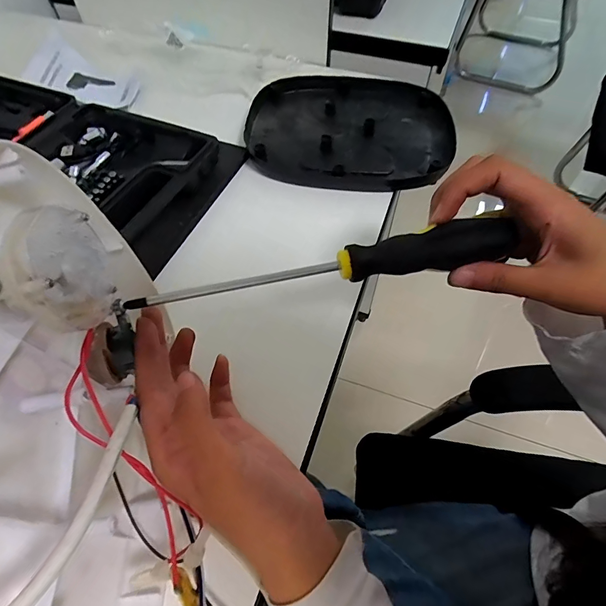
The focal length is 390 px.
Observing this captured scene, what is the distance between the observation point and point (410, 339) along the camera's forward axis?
927mm

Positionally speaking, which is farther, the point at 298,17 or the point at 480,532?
the point at 298,17

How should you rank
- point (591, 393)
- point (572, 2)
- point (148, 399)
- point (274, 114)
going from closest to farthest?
point (148, 399), point (591, 393), point (274, 114), point (572, 2)

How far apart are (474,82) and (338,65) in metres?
1.870

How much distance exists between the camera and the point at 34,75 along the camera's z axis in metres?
0.449

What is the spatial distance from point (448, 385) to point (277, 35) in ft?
2.659

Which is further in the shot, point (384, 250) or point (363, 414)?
point (363, 414)

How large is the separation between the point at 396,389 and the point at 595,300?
84.9cm

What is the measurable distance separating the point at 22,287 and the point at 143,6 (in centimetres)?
59.1

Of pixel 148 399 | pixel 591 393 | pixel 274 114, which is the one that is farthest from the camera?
pixel 274 114

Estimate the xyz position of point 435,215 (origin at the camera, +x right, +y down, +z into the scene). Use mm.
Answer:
(76, -50, 224)

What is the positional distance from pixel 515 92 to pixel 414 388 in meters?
1.851

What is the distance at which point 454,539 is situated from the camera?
1.293 feet

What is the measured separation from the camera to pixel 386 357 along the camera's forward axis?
983 millimetres

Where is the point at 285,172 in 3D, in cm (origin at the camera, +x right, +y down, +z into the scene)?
(-1.8, -13.5, 40.6)

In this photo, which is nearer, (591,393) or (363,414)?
(591,393)

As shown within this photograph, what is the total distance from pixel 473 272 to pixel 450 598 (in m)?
0.302

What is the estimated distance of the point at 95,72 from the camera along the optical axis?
0.504 metres

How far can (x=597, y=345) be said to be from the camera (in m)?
0.263

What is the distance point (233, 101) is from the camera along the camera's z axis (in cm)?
49.7

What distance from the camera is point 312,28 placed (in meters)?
0.508

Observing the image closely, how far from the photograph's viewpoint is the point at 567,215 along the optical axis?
20.2 cm

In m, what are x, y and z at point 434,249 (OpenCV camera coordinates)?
(0.075, -0.031, 0.225)
